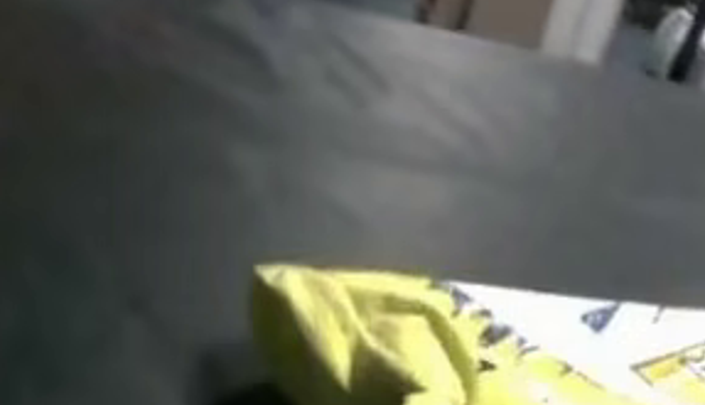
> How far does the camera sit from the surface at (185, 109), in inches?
Approximately 19.5 inches.
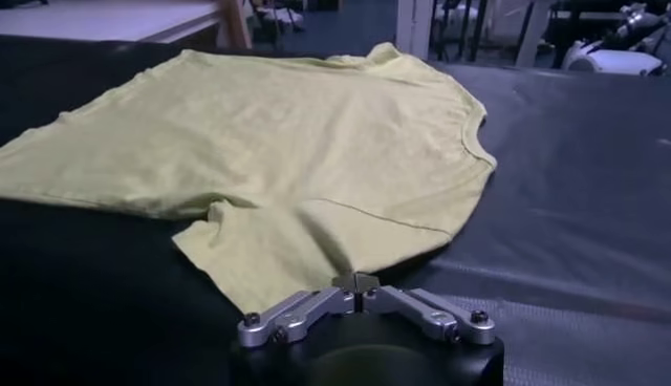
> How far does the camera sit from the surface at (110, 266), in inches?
Approximately 11.1 inches.
